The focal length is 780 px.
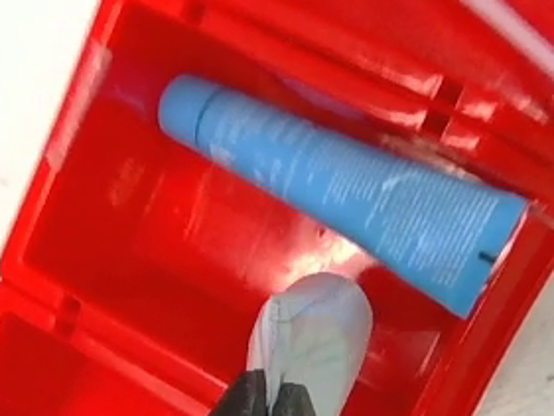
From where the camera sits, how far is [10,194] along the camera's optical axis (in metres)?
0.376

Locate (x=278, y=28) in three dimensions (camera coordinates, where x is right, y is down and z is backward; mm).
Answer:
(1, -56, -255)

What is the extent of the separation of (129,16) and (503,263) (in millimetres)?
155

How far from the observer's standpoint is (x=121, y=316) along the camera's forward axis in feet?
0.907

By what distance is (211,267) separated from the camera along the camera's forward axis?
13.41 inches

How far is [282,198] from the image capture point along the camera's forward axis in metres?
0.305

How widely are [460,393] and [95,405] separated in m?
0.172

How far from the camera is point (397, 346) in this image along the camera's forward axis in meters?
0.313

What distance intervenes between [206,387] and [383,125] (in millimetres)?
108

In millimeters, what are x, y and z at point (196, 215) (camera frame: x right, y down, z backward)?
(-35, 4, -343)

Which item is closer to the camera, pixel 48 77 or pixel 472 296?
pixel 472 296

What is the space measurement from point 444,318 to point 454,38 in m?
0.110

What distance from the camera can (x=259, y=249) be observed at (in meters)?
0.334

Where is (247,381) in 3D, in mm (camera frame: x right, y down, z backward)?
(-5, 31, -138)

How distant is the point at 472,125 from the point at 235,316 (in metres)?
0.135

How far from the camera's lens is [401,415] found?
294 mm

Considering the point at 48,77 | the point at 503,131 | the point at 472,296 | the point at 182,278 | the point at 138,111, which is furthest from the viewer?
the point at 48,77

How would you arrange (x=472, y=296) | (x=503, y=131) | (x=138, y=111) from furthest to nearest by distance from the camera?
(x=138, y=111) → (x=472, y=296) → (x=503, y=131)

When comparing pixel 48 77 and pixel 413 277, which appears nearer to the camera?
pixel 413 277

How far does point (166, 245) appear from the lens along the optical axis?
0.347 m

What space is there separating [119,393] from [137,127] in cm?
12.4

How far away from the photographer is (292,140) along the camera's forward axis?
0.973 ft
